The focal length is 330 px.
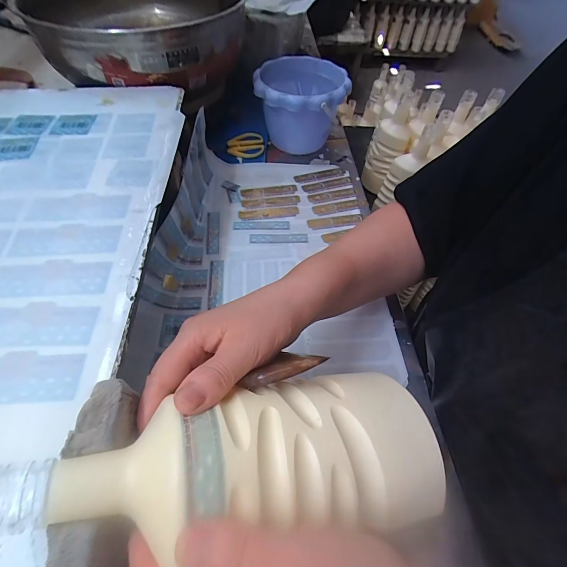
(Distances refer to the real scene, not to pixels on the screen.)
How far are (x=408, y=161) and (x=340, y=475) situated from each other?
2.277ft

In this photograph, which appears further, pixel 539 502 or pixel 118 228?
pixel 118 228

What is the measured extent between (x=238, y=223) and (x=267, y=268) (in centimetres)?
9.5

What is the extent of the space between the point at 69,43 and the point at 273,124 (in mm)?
284

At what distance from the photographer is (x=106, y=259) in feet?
0.934

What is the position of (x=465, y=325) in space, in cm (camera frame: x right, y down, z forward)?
(14.1, 3.3, 25.5)

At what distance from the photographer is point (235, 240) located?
1.539 ft

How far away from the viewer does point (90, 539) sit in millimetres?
159

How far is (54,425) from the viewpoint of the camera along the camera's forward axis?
0.212 m

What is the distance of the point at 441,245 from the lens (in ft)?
1.023

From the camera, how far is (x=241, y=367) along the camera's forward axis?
205 mm

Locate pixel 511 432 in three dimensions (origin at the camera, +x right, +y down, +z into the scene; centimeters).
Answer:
(15.7, 10.3, 22.7)

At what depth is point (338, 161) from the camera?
587mm

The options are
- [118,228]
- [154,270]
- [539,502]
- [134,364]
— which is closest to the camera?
[539,502]

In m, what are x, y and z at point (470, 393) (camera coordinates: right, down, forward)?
(0.143, 0.084, 0.252)

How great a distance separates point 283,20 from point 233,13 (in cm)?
21.6

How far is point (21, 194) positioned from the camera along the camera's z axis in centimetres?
32.8

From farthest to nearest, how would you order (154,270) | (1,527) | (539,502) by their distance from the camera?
(154,270) → (539,502) → (1,527)

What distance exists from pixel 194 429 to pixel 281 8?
70.0 cm

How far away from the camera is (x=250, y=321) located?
221 millimetres

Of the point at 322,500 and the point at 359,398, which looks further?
the point at 359,398

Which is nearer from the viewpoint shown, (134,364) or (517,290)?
(517,290)
